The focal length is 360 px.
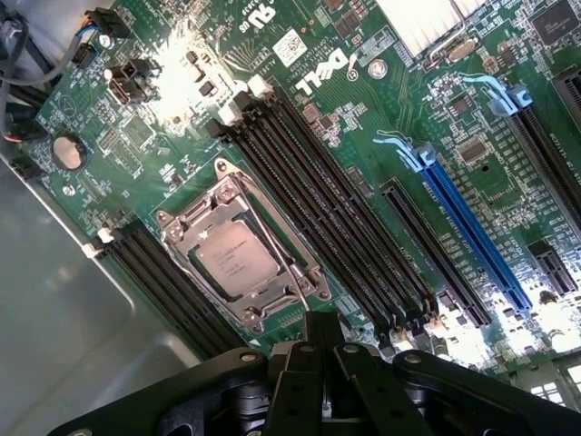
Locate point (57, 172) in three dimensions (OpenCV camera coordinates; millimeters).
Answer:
(-151, -33, 230)

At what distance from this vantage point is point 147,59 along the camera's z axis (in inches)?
7.24

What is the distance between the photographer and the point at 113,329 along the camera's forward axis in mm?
229

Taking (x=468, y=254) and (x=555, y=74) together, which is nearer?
(x=555, y=74)

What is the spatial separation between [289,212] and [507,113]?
10.6 centimetres

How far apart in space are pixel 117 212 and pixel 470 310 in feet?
0.70

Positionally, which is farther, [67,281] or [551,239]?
[67,281]

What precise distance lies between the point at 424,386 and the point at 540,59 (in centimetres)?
13.4

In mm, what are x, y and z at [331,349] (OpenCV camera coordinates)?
(14, 42, 117)

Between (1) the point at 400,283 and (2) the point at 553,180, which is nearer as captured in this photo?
(2) the point at 553,180

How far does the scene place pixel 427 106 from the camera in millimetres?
158

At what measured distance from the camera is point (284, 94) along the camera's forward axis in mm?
170

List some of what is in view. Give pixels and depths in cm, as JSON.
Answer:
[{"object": "thin metal locking lever", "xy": [271, 243], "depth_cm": 20.0}, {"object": "silver cpu cover", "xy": [186, 227], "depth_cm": 21.3}]

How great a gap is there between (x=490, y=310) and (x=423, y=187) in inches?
3.03

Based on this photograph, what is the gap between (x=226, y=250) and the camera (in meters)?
0.21

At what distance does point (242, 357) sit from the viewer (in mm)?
104

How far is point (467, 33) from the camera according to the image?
0.14 meters

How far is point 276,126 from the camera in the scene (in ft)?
0.57
